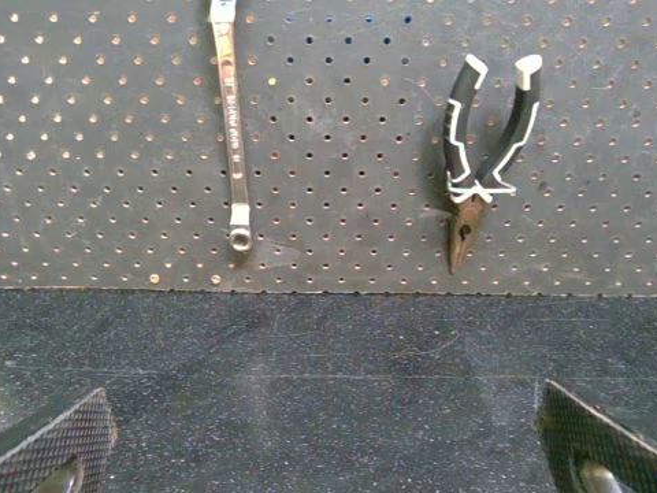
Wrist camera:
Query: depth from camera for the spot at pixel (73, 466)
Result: around 8.6 centimetres
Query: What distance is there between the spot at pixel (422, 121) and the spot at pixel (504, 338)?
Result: around 17.1 centimetres
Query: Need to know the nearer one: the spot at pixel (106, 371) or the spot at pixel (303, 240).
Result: the spot at pixel (106, 371)
